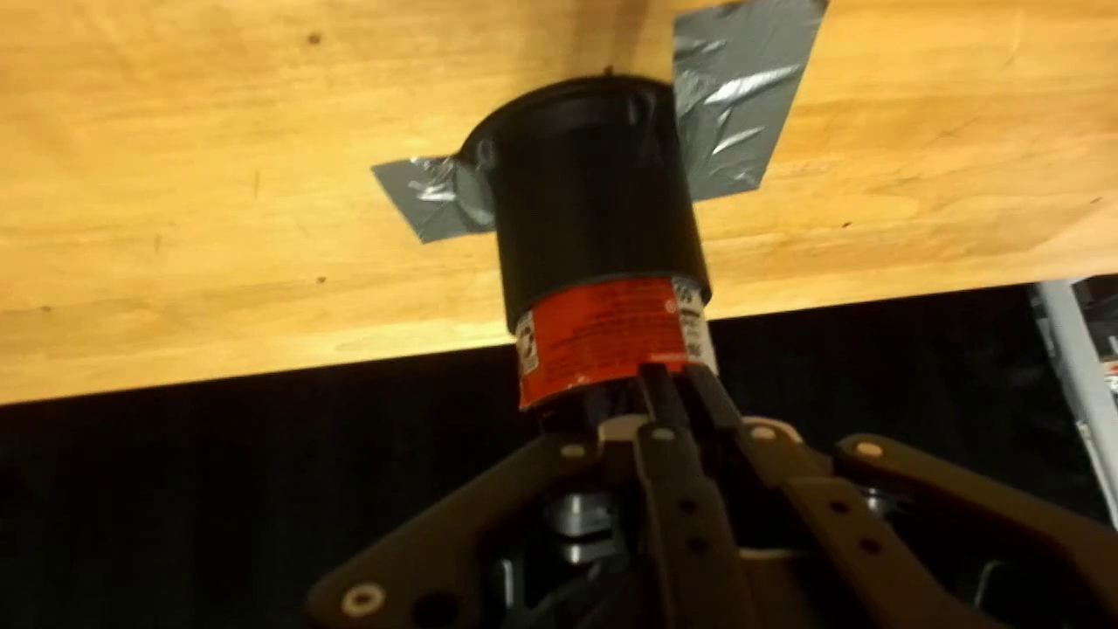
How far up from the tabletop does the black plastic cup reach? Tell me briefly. It's 68 mm tall.
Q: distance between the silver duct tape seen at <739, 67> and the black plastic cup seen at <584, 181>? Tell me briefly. Looks like 71 mm.
